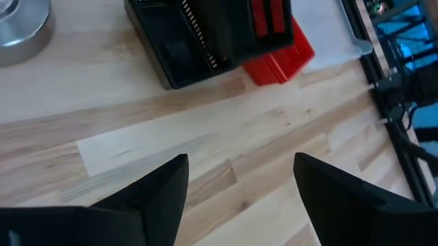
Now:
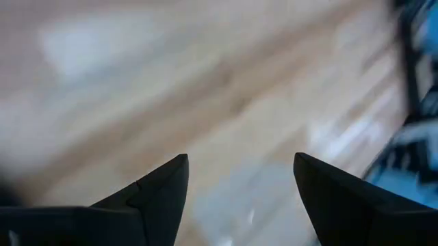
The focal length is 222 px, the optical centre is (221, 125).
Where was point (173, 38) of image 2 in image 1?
[187, 144]
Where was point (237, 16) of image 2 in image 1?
[242, 125]
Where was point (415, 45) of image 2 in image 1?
[406, 149]
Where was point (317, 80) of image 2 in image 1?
hidden
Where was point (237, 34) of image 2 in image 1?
[242, 140]
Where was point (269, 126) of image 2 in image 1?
[271, 227]
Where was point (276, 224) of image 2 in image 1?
out of view
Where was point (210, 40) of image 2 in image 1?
[218, 146]
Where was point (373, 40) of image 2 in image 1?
[365, 143]
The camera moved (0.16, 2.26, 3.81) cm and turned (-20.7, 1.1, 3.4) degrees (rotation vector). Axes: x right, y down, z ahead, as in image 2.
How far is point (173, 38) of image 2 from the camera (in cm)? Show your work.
In image 1: (187, 144)
Lens distortion: small
With the camera's turn undone = (187, 144) rotated by (20.7, -1.1, -3.4) degrees = (180, 64)
Shift in y = 64 − 38 = 26 px
Pixels from centre = 64 − 125 = -61 px
Depth = (focal length × move down − pixels from centre × move ahead) / shift = (222 × 2.26 − (-61) × 3.81) / 26 = (501.72 − (-232.41)) / 26 = 734.13 / 26 = 28.2 cm
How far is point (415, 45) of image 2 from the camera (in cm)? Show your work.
In image 1: (406, 149)
Lens distortion: small
With the camera's turn undone = (406, 149) rotated by (20.7, -1.1, -3.4) degrees = (404, 56)
Shift in x = 404 − 415 = -11 px
Pixels from centre = 404 − 221 = 183 px
Depth = (focal length × move right − pixels from centre × move ahead) / shift = (222 × 0.16 − 183 × 3.81) / (-11) = (35.52 − 697.23) / (-11) = -661.71 / (-11) = 60.2 cm
